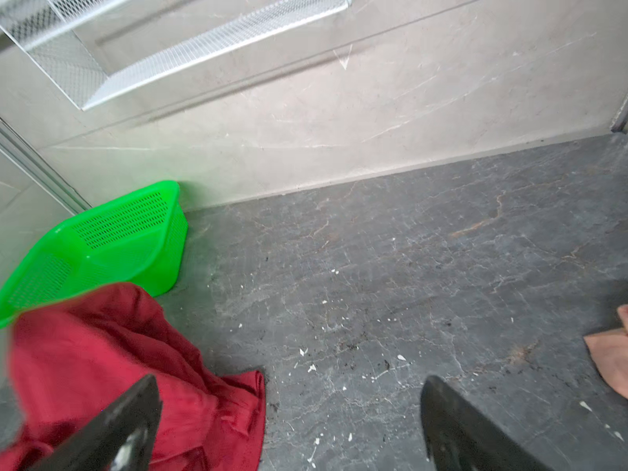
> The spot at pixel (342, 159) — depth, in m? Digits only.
0.568
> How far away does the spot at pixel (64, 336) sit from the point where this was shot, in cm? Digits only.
22.9
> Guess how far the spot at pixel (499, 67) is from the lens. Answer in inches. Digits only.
17.6
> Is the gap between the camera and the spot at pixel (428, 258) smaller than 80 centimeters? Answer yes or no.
Yes.
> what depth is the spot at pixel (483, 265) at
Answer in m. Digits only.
0.383
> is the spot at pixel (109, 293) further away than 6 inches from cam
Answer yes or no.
Yes.
